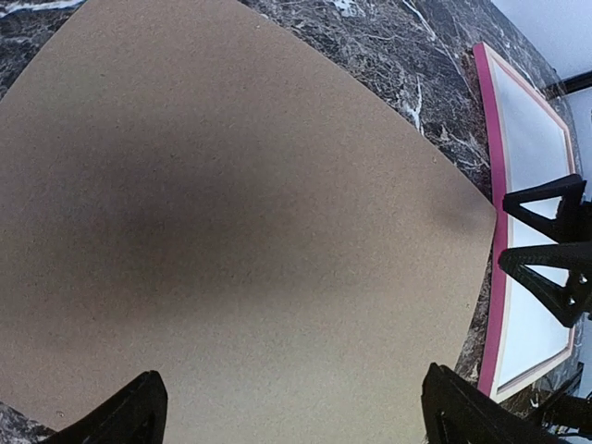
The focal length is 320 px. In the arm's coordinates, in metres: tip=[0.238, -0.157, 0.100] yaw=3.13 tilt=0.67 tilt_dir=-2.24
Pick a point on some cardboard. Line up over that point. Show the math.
Cardboard: at (227, 222)
Spot straight below the gripper: (226, 332)
Gap right in the picture ≈ 0.001 m
Gap up in the picture ≈ 0.063 m
Picture right, in the arm's axes = (cos(yaw), sin(yaw)) = (cos(3.13), sin(3.13)) = (-1.000, 0.012)
Picture up, in the arm's axes = (-sin(yaw), cos(yaw)) = (-0.012, -1.000)
Move = gap right × picture right + gap up × picture up = 0.001 × (-1.000, 0.012) + 0.063 × (-0.012, -1.000) = (-0.002, -0.063) m
Target = tip + move = (0.238, -0.157) + (-0.002, -0.063) = (0.236, -0.220) m
Length of the move = √((-0.002)² + (-0.063)²) = 0.063 m
Lined up before moving (within 0.02 m)? 0.063 ≥ 0.02, so no
